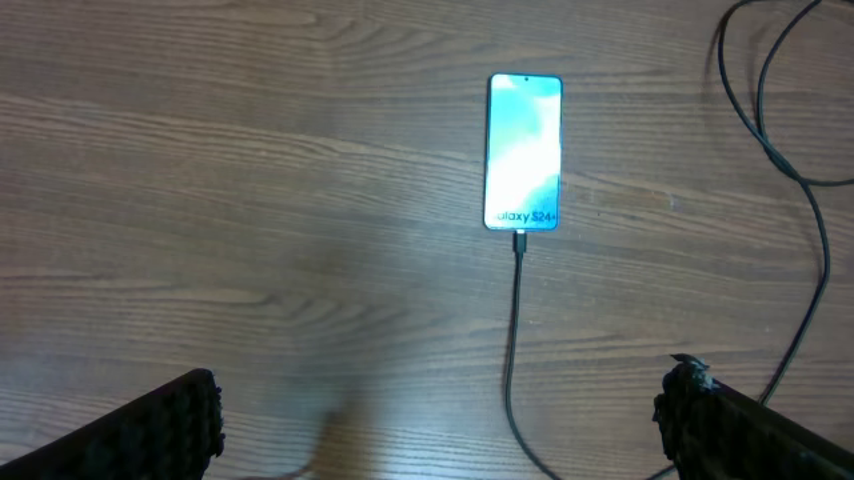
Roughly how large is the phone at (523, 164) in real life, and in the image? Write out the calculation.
Actual span ≈ 15.5 cm
Endpoints: (521, 228), (526, 75)
Apparent span = √((526 - 521)² + (228 - 75)²) = 153 px
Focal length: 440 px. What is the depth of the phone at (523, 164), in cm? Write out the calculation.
Depth = focal length · actual span / apparent span = 440 · 15.5 / 153 = 44.6 cm
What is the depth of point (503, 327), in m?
0.446
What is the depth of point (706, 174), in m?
0.459
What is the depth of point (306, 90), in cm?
43.2
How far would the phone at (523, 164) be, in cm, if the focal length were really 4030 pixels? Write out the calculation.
Depth = focal length · actual span / apparent span = 4030 · 15.5 / 153 = 408.3 cm
